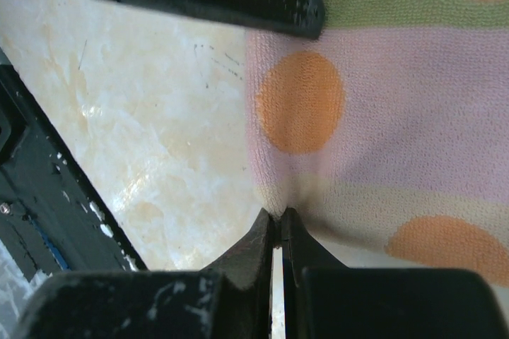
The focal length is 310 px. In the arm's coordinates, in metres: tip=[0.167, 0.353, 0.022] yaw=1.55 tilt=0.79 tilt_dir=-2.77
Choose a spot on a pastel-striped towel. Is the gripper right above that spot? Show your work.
Pastel-striped towel: pixel (420, 112)
Where the gripper would land: (287, 209)
Offset right in the picture ≈ 0.059 m
Offset up in the picture ≈ 0.047 m
Picture right, in the arm's axes = (cos(yaw), sin(yaw)) = (cos(1.55), sin(1.55)) = (0.021, 1.000)
Picture up, in the arm's axes = (-sin(yaw), cos(yaw)) = (-1.000, 0.021)
Move = offset right × picture right + offset up × picture up = 0.059 × (0.021, 1.000) + 0.047 × (-1.000, 0.021) = (-0.046, 0.060) m
Goal = tip + move = (0.167, 0.353) + (-0.046, 0.060) = (0.121, 0.413) m
Distance to move = √((-0.046)² + 0.060²) = 0.076 m
Lined up (within 0.02 m)? 0.076 ≥ 0.02, so no
